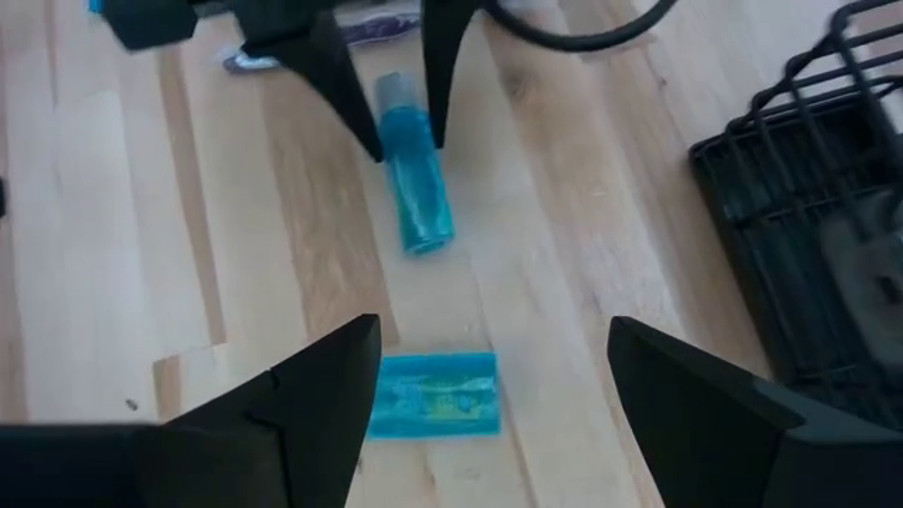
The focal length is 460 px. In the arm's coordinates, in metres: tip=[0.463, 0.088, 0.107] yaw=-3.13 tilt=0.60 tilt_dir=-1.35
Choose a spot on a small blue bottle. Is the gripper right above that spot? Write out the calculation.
Small blue bottle: pixel (405, 134)
Where the gripper would land: (507, 347)
Offset right in the picture: about -0.049 m
Offset up in the picture: about 0.106 m
Picture right, in the arm's axes = (cos(yaw), sin(yaw)) = (cos(-3.13), sin(-3.13)) = (-1.000, -0.012)
Picture up, in the arm's axes = (-sin(yaw), cos(yaw)) = (0.012, -1.000)
Move = offset right * picture right + offset up * picture up = -0.049 * (-1.000, -0.012) + 0.106 * (0.012, -1.000) = (0.050, -0.105) m
New position = tip + move = (0.463, 0.088) + (0.050, -0.105) = (0.513, -0.017) m
Distance to move = sqrt(0.050^2 + (-0.105)^2) = 0.116 m
Lined up (within 0.02 m)? 0.116 >= 0.02, so no
